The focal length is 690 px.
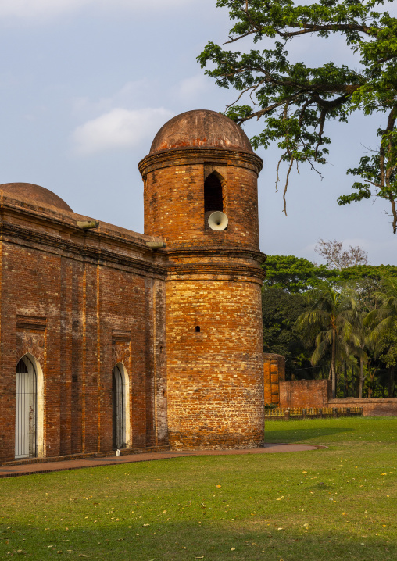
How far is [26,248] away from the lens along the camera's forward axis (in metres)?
15.8

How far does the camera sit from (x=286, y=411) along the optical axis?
36.7 meters

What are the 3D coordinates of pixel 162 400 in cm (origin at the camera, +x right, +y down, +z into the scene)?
(-102, 346, 1983)

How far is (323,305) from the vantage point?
45.2 meters

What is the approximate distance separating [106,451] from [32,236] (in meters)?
5.80

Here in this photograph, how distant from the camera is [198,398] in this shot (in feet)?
64.3

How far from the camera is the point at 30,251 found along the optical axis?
1591 centimetres

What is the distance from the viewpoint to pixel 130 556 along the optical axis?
6.79m

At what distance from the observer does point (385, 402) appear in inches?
1551

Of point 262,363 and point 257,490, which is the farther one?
point 262,363

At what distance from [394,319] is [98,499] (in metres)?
33.2

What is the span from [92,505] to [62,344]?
7.51 metres

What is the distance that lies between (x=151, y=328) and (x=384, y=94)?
384 inches

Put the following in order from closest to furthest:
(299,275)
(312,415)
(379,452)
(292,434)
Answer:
(379,452), (292,434), (312,415), (299,275)

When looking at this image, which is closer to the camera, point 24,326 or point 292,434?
point 24,326

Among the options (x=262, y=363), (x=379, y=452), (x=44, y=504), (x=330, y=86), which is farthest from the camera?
(x=262, y=363)

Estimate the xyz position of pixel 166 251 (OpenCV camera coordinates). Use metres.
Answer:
(-0.93, -0.84, 20.30)

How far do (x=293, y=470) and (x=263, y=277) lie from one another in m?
9.16

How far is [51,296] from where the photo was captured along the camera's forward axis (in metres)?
16.4

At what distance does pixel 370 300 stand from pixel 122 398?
37.0m

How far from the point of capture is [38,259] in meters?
16.1

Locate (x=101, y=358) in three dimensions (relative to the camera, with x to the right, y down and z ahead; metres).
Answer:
(-2.51, 2.00, 17.73)

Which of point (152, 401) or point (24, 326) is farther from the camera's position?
point (152, 401)
